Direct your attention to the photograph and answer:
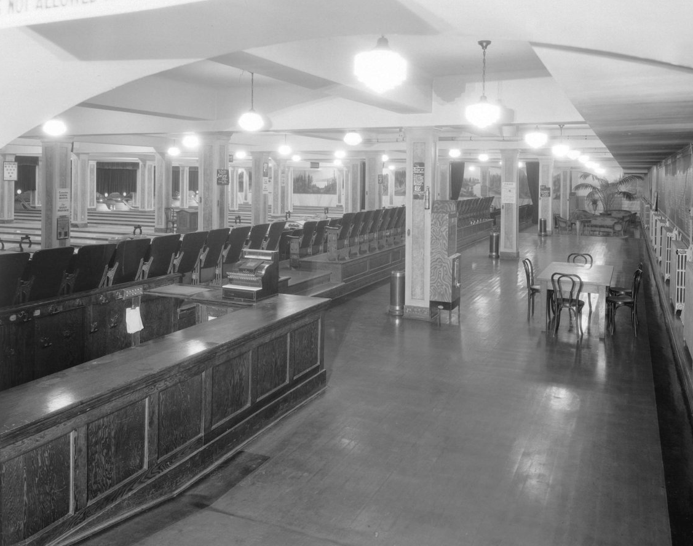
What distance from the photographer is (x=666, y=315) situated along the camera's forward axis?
8844 millimetres

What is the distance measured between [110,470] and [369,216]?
1003 cm

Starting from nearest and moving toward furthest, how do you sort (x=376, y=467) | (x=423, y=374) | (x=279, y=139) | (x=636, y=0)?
(x=636, y=0)
(x=376, y=467)
(x=423, y=374)
(x=279, y=139)

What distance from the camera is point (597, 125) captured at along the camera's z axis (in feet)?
22.9

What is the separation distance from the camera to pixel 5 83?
3022mm

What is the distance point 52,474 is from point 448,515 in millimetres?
2071

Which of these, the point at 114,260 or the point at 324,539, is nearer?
the point at 324,539

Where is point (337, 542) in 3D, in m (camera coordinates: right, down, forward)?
(-0.05, 1.37, 3.53)

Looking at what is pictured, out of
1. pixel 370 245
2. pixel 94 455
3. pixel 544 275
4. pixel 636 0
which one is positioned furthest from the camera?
pixel 370 245

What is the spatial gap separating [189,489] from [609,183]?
27.3m

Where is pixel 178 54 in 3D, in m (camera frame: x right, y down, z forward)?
(-0.86, -1.12, 3.62)

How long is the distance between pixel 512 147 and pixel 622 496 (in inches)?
494

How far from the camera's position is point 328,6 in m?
3.09

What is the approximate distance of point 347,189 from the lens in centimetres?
3204

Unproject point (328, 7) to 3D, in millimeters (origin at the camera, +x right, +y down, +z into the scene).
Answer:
(-78, -1171, 3099)

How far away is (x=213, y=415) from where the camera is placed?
4550 mm

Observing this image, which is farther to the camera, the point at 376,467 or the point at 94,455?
the point at 376,467

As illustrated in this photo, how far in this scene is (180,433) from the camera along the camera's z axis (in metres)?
4.21

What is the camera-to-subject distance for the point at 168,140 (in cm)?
1695

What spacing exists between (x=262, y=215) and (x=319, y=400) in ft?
45.7

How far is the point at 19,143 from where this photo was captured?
17998 millimetres

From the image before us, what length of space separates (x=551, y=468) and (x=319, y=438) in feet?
5.31
